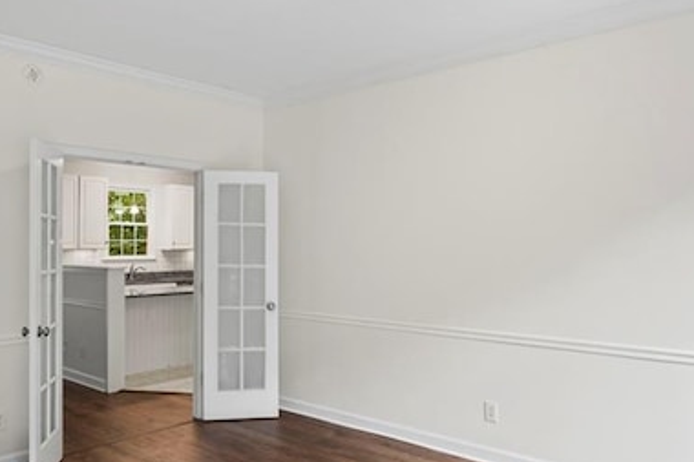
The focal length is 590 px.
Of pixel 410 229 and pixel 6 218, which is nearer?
pixel 6 218

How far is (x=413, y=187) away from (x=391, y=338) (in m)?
1.10

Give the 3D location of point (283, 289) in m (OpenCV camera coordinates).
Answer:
(-0.55, 0.51, 5.02)

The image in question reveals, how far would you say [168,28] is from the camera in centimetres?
346

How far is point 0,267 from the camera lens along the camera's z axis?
3.44m

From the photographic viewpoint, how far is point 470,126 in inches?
157

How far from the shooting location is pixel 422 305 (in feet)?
13.6

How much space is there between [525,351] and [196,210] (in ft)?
8.90

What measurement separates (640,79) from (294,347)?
10.1 ft

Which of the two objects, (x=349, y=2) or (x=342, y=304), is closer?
(x=349, y=2)

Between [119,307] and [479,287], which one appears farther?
[119,307]

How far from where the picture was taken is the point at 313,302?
4.81 m

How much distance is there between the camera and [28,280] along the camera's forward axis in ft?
11.3

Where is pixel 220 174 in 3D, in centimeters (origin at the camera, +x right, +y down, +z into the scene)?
(-102, -44, 468)

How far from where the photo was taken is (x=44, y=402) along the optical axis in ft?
10.9

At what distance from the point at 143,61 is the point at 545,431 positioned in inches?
139

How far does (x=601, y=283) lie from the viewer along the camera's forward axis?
342cm

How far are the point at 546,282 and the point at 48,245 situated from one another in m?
2.99

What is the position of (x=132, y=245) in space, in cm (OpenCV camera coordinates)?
(-279, 20, 748)

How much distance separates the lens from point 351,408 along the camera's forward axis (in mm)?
4491

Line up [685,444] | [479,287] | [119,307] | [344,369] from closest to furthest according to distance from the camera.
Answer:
[685,444], [479,287], [344,369], [119,307]

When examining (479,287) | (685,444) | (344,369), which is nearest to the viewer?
(685,444)

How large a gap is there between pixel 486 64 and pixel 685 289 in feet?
5.83
